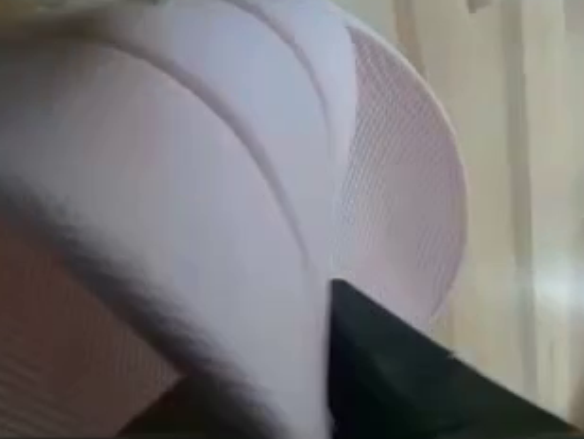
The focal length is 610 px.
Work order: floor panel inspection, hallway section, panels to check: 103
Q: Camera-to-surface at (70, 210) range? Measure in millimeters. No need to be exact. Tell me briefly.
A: Depth: 62 mm.
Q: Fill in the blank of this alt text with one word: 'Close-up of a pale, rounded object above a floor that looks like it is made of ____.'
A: Wood
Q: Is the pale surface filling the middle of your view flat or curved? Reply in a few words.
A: Visibly curved
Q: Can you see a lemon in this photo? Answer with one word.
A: No
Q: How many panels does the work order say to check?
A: The work order says to check 103 panels.
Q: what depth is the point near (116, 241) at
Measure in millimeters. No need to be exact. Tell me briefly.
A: 63 mm.
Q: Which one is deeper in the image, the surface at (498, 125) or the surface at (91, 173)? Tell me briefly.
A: Probably the surface at (498, 125).
